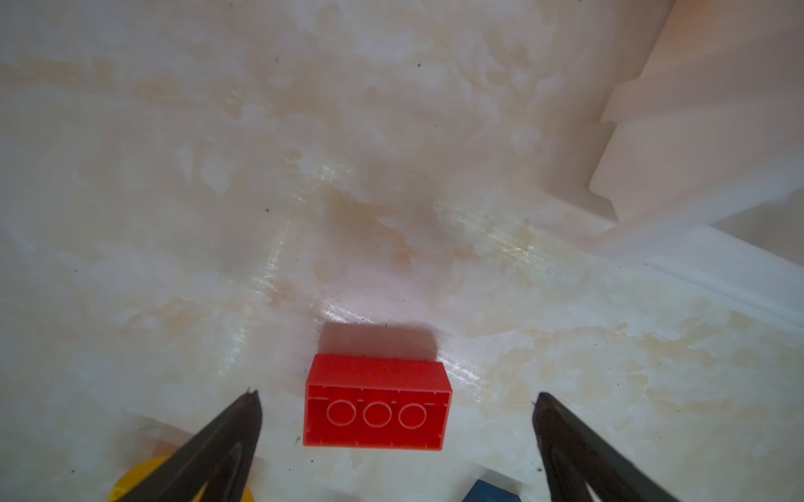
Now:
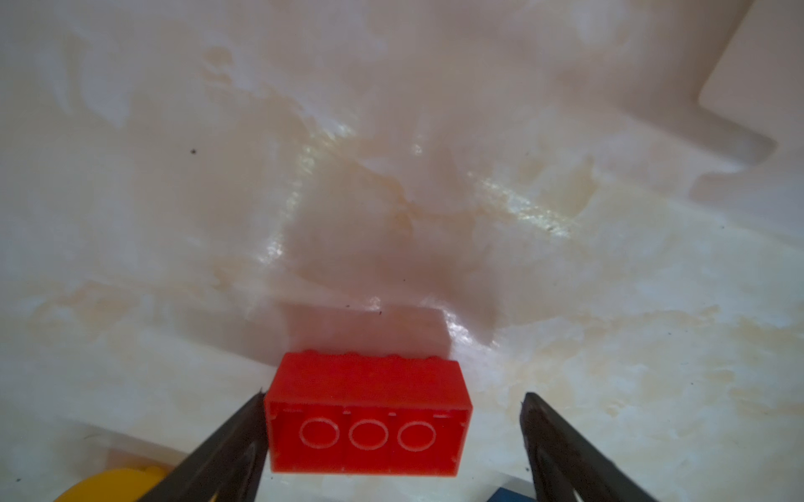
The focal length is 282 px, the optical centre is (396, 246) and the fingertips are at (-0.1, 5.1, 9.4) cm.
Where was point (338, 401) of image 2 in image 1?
[357, 385]
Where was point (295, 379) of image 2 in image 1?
[325, 371]
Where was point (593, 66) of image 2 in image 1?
[523, 165]
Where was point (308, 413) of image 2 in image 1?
[334, 396]
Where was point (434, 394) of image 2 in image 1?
[425, 383]
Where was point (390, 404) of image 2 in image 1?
[394, 389]
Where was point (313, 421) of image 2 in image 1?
[337, 402]
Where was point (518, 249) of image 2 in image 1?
[483, 280]
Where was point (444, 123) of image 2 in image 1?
[432, 196]
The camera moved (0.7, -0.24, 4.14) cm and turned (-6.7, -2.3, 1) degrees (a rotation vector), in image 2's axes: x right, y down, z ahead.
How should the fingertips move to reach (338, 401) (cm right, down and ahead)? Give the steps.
Match in image 1: (357, 385)
Lens distortion: small
Without the rotation = (357, 385) rotated by (6.7, 2.3, -1) degrees = (372, 346)
Shift in y = 346 - 401 = -55 px
Pixels from centre = 346 - 246 = 100 px
Depth = (focal length · move down - pixels from centre · move ahead) / shift = (282 · (-0.24) - 100 · 4.14) / (-55) = (-67.68 - 414) / (-55) = -481.68 / (-55) = 8.8 cm
Right of the camera ≈ -1.8 cm
Down from the camera ≈ 4.5 cm
From the fingertips = (right, down, depth) - fingertips = (-1.8, 4.5, 8.8) - (-0.1, 5.1, 9.4) = (-1.7, -0.6, -0.6) cm
Would closing now pinch that exact spot? yes
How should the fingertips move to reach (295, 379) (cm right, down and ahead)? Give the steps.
Match in image 1: (325, 371)
Lens distortion: small
Without the rotation = (325, 371) rotated by (6.7, 2.3, -1) degrees = (341, 333)
Shift in x = 341 - 295 = 46 px
Pixels from centre = 341 - 396 = -55 px
Depth = (focal length · move right - pixels from centre · move ahead) / shift = (282 · 0.7 - (-55) · 4.14) / 46 = (197.4 - (-227.7)) / 46 = 425.1 / 46 = 9.2 cm
Right of the camera ≈ -3.3 cm
Down from the camera ≈ 4.1 cm
From the fingertips = (right, down, depth) - fingertips = (-3.3, 4.1, 9.2) - (-0.1, 5.1, 9.4) = (-3.2, -1.0, -0.2) cm
Would closing now pinch that exact spot? maybe
